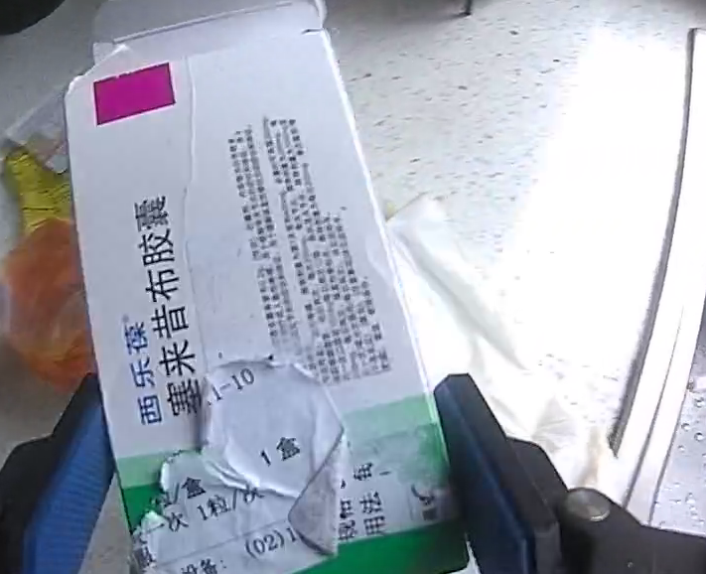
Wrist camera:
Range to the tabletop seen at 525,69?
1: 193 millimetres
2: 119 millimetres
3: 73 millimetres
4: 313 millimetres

4

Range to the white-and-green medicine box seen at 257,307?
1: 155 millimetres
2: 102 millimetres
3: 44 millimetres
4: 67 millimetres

2

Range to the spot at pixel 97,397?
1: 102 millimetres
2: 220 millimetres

1

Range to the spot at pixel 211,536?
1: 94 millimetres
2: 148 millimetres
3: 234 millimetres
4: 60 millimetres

1

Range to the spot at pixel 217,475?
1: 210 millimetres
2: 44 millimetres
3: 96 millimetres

3

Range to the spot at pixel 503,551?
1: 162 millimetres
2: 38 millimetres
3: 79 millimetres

3

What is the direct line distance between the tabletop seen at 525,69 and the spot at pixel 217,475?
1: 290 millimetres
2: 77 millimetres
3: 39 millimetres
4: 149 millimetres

1

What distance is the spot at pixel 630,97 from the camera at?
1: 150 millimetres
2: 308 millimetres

2

